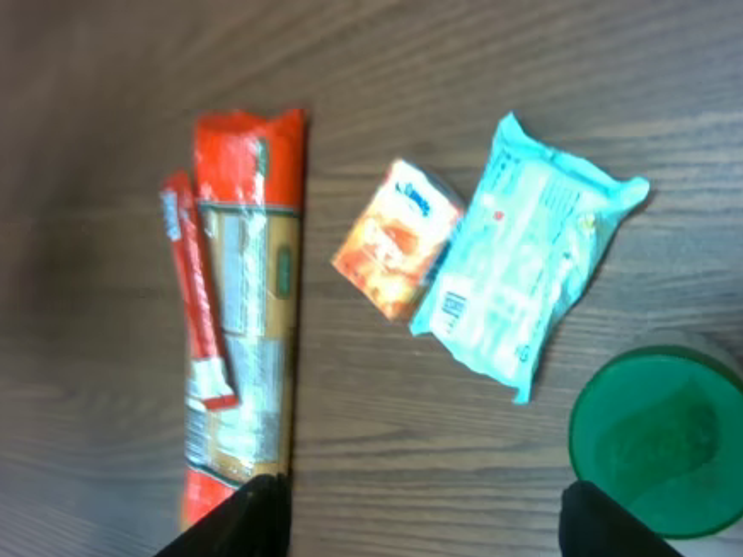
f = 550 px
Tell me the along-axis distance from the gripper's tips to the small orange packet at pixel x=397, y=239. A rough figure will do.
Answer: 217 mm.
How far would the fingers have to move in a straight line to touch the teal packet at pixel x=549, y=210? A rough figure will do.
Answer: 196 mm.
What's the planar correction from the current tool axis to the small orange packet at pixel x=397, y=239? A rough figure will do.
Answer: 16 mm left / 22 mm down.
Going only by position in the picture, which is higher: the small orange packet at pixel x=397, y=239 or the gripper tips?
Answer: The small orange packet at pixel x=397, y=239.
